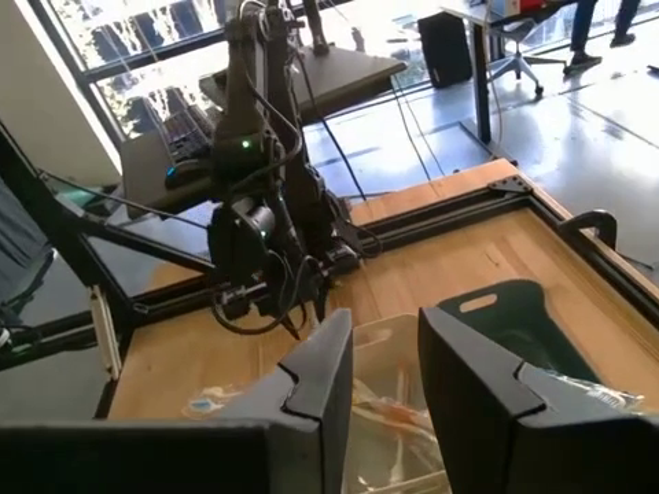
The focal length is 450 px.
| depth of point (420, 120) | 3.14 m |
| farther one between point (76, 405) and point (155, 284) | Point (76, 405) |
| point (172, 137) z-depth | 1.28 m |
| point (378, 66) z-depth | 1.15 m |
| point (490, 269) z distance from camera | 0.66 m |
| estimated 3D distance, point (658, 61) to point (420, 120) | 1.62 m |
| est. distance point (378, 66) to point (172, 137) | 0.61 m |
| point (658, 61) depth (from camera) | 2.86 m |
